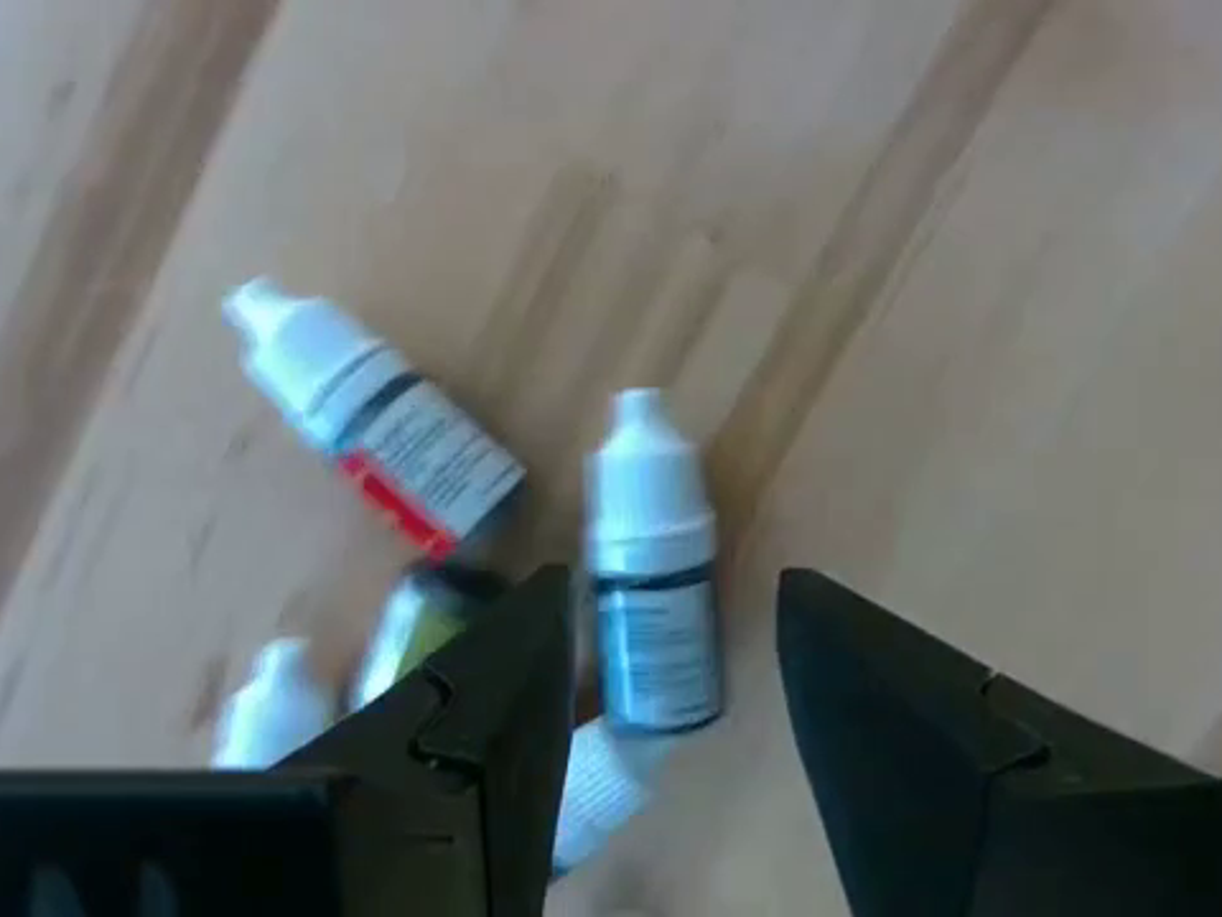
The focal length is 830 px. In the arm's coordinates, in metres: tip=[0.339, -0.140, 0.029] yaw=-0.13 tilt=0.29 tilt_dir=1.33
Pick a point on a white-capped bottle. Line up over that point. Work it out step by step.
White-capped bottle: pixel (650, 531)
Where the gripper would land: (685, 601)
Error right in the image ≈ -0.005 m
Error up in the image ≈ 0.010 m
Image right, in the arm's axes = (cos(yaw), sin(yaw)) = (cos(-0.13), sin(-0.13)) = (0.992, -0.130)
Image up, in the arm's axes = (-sin(yaw), cos(yaw)) = (0.130, 0.992)
Move = error right * image right + error up * image up = -0.005 * (0.992, -0.130) + 0.010 * (0.130, 0.992) = (-0.004, 0.011) m
New position = tip + move = (0.339, -0.140) + (-0.004, 0.011) = (0.335, -0.129) m
Length of the move = sqrt((-0.004)^2 + 0.011^2) = 0.012 m
Already lined up (within 0.02 m)? 0.012 < 0.02, so yes
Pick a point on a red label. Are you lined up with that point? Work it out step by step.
Red label: pixel (408, 518)
Where the gripper would land: (685, 601)
Error right in the image ≈ -0.038 m
Error up in the image ≈ 0.012 m
Image right, in the arm's axes = (cos(yaw), sin(yaw)) = (cos(-0.13), sin(-0.13)) = (0.992, -0.130)
Image up, in the arm's axes = (-sin(yaw), cos(yaw)) = (0.130, 0.992)
Move = error right * image right + error up * image up = -0.038 * (0.992, -0.130) + 0.012 * (0.130, 0.992) = (-0.036, 0.017) m
New position = tip + move = (0.339, -0.140) + (-0.036, 0.017) = (0.303, -0.123) m
Length of the move = sqrt((-0.036)^2 + 0.017^2) = 0.040 m
Lined up (within 0.02 m)? 0.040 >= 0.02, so no
